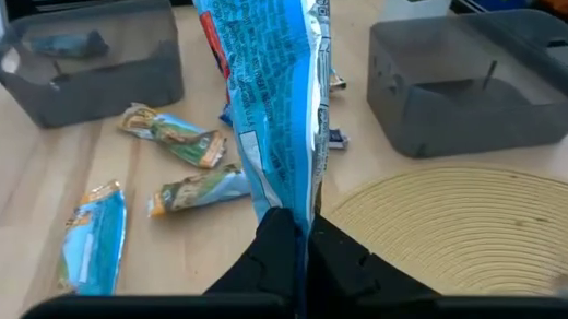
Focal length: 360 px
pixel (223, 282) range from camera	2.4 inches
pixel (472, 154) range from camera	14.1 inches
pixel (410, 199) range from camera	12.6 inches
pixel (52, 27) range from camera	17.2 inches
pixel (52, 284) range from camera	10.2 inches
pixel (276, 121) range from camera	3.9 inches
